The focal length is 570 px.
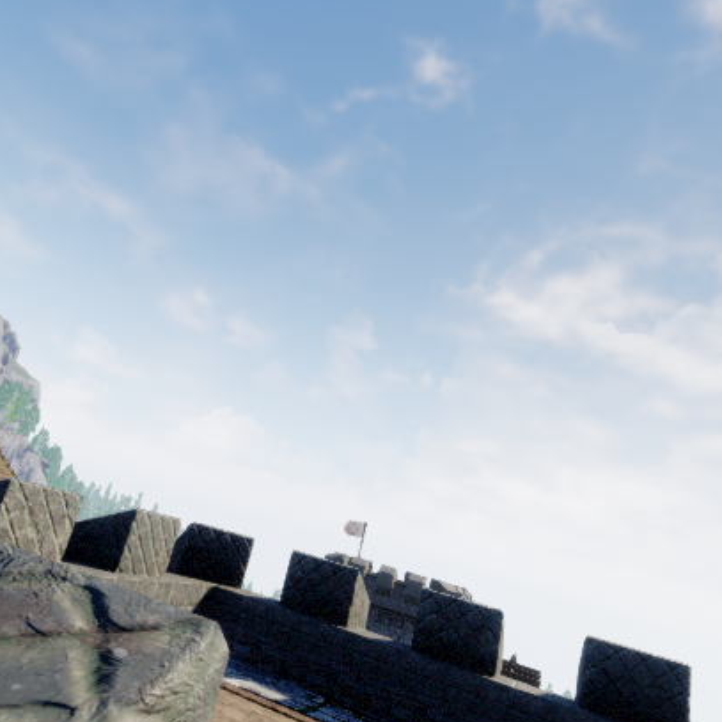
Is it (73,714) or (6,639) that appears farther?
(6,639)

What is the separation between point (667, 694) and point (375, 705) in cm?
425

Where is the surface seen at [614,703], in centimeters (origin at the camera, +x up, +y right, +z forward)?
(-498, 359, 891)

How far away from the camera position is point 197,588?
10.3 metres

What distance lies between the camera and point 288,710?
801cm

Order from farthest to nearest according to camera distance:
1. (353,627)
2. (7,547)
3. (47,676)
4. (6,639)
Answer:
1. (353,627)
2. (7,547)
3. (6,639)
4. (47,676)

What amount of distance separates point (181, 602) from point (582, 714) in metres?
6.46

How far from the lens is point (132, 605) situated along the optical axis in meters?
1.20

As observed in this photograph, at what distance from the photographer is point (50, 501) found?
721 cm

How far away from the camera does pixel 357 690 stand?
9541mm

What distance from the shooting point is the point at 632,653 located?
908 centimetres

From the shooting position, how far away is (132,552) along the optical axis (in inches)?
350

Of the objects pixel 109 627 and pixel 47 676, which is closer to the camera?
pixel 47 676

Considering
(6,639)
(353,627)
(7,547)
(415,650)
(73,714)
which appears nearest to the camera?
(73,714)

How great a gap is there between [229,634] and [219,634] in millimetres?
10455

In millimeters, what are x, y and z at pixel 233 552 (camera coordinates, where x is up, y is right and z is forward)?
(-3855, -2652, 11360)

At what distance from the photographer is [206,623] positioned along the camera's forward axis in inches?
46.3

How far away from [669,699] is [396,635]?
142 ft

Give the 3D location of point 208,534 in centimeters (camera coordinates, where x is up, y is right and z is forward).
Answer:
(-347, -312, 1118)

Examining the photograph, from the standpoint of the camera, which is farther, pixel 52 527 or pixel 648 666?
pixel 648 666

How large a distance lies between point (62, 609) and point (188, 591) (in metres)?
9.95

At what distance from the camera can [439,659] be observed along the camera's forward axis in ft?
31.7

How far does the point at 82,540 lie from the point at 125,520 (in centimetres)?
83
